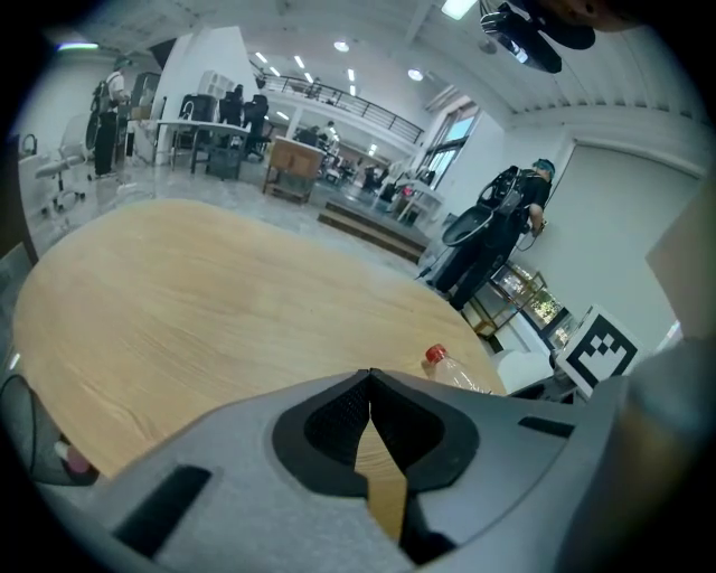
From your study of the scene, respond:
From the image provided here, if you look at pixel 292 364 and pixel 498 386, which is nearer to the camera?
pixel 292 364

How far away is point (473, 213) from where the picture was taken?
117.9cm

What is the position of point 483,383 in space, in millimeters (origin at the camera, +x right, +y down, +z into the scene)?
(235, 191, 271)

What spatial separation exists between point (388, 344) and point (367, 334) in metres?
0.037

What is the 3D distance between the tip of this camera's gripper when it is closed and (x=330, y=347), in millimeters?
111

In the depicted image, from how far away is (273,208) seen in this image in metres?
1.661

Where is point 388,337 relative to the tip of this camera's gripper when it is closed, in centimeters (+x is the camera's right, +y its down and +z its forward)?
(3.0, 2.7, 15.5)

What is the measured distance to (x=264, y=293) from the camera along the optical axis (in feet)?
0.723

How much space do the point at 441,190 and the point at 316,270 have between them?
395.1cm

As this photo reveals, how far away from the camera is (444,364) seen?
22.9 cm

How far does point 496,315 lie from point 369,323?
5.471 feet

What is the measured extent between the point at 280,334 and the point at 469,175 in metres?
3.636

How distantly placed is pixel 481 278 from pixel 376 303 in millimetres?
1303

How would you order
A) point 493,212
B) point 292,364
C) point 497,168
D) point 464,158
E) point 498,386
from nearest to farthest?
point 292,364
point 498,386
point 493,212
point 497,168
point 464,158

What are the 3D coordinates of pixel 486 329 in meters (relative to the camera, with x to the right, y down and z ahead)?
(1.125, 0.396, 1.368)

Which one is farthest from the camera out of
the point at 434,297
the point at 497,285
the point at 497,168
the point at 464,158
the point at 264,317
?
the point at 464,158

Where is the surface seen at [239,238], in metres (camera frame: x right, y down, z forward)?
(-0.245, -0.095, 0.282)

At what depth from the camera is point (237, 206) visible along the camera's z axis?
1348 millimetres

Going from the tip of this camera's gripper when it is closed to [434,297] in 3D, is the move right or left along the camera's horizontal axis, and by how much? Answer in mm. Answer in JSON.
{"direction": "right", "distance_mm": 190}

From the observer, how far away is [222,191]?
1.457m

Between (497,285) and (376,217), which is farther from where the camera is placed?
(376,217)

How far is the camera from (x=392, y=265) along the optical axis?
183.9 cm

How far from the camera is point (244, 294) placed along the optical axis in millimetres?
202

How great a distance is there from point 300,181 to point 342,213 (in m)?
0.802

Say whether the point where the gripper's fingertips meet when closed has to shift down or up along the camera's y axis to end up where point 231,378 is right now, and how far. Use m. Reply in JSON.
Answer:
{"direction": "down", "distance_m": 0.033}

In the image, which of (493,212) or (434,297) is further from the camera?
(493,212)

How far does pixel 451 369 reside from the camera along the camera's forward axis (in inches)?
8.76
